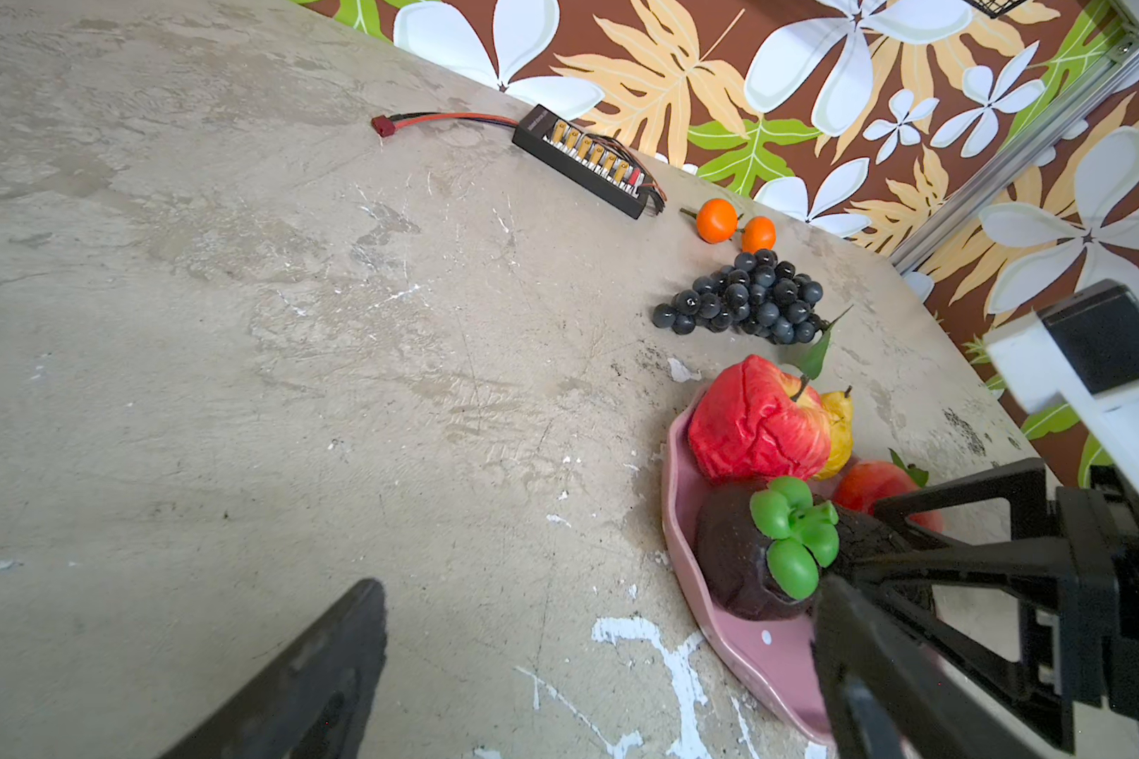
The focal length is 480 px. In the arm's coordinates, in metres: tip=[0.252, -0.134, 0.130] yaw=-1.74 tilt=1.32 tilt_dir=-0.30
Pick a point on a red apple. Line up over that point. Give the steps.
Red apple: pixel (756, 434)
Going straight down, the gripper lands at: (445, 727)
Gap right in the image ≈ 0.119 m
Gap up in the image ≈ 0.115 m
Image right, in the arm's axes = (cos(yaw), sin(yaw)) = (cos(-1.74), sin(-1.74)) = (-0.168, -0.986)
Image up, in the arm's axes = (-sin(yaw), cos(yaw)) = (0.986, -0.168)
Move = gap right * image right + gap up * image up = 0.119 * (-0.168, -0.986) + 0.115 * (0.986, -0.168) = (0.093, -0.137) m
Target = tip + move = (0.252, -0.134) + (0.093, -0.137) = (0.345, -0.271) m
Distance to move = sqrt(0.093^2 + (-0.137)^2) = 0.166 m
Already lined up (within 0.02 m)? 0.166 >= 0.02, so no
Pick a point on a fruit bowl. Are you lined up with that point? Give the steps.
Fruit bowl: pixel (738, 637)
Going straight down, the gripper lands at: (445, 727)
Gap right in the image ≈ 0.131 m
Gap up in the image ≈ 0.042 m
Image right, in the arm's axes = (cos(yaw), sin(yaw)) = (cos(-1.74), sin(-1.74)) = (-0.168, -0.986)
Image up, in the arm's axes = (-sin(yaw), cos(yaw)) = (0.986, -0.168)
Move = gap right * image right + gap up * image up = 0.131 * (-0.168, -0.986) + 0.042 * (0.986, -0.168) = (0.019, -0.136) m
Target = tip + move = (0.252, -0.134) + (0.019, -0.136) = (0.271, -0.270) m
Distance to move = sqrt(0.019^2 + (-0.136)^2) = 0.137 m
Lined up (within 0.02 m)? 0.137 >= 0.02, so no
